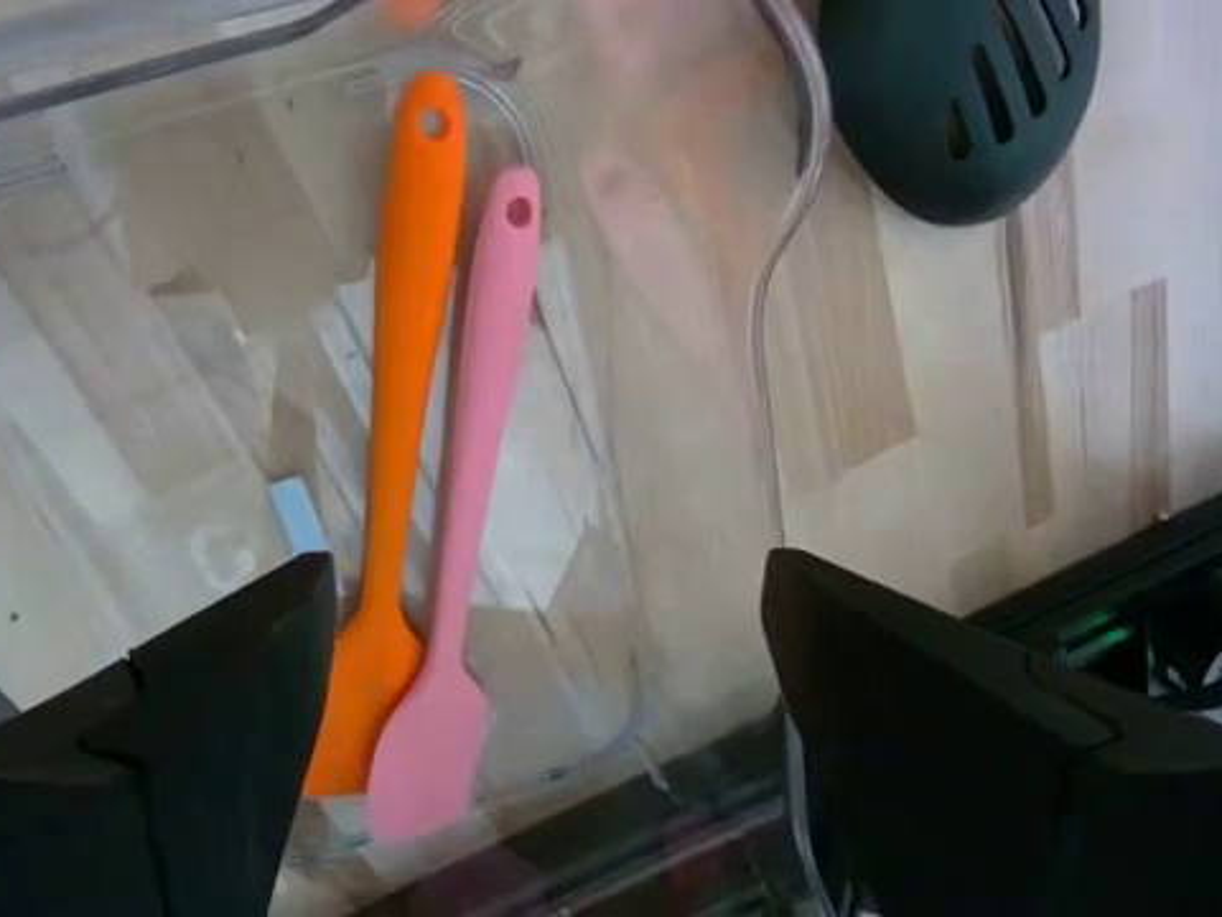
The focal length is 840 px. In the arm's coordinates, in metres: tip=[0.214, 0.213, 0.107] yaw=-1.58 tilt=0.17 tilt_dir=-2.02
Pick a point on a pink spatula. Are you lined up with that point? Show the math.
Pink spatula: pixel (474, 485)
Where the gripper would land: (468, 345)
Offset right in the image ~ 0.002 m
Offset up in the image ~ -0.041 m
Image right, in the arm's axes = (cos(yaw), sin(yaw)) = (cos(-1.58), sin(-1.58)) = (-0.009, -1.000)
Image up, in the arm's axes = (-sin(yaw), cos(yaw)) = (1.000, -0.009)
Move = offset right * image right + offset up * image up = 0.002 * (-0.009, -1.000) + (-0.041) * (1.000, -0.009) = (-0.041, -0.002) m
Goal = tip + move = (0.214, 0.213) + (-0.041, -0.002) = (0.173, 0.211) m
Distance to move = sqrt((-0.041)**2 + (-0.002)**2) = 0.041 m
Lined up (within 0.02 m)? 0.041 >= 0.02, so no
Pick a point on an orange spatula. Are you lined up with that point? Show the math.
Orange spatula: pixel (400, 383)
Where the gripper would land: (468, 345)
Offset right in the image ~ -0.017 m
Offset up in the image ~ -0.009 m
Image right, in the arm's axes = (cos(yaw), sin(yaw)) = (cos(-1.58), sin(-1.58)) = (-0.009, -1.000)
Image up, in the arm's axes = (-sin(yaw), cos(yaw)) = (1.000, -0.009)
Move = offset right * image right + offset up * image up = -0.017 * (-0.009, -1.000) + (-0.009) * (1.000, -0.009) = (-0.009, 0.017) m
Goal = tip + move = (0.214, 0.213) + (-0.009, 0.017) = (0.205, 0.230) m
Distance to move = sqrt((-0.009)**2 + 0.017**2) = 0.019 m
Lined up (within 0.02 m)? 0.019 < 0.02, so yes
